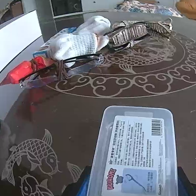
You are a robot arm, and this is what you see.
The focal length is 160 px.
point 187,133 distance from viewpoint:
5.4 in
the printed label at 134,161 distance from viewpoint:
3.6 in
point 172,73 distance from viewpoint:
8.4 in
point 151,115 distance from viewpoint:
4.5 in
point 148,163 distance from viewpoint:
3.5 in
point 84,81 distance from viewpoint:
9.0 in
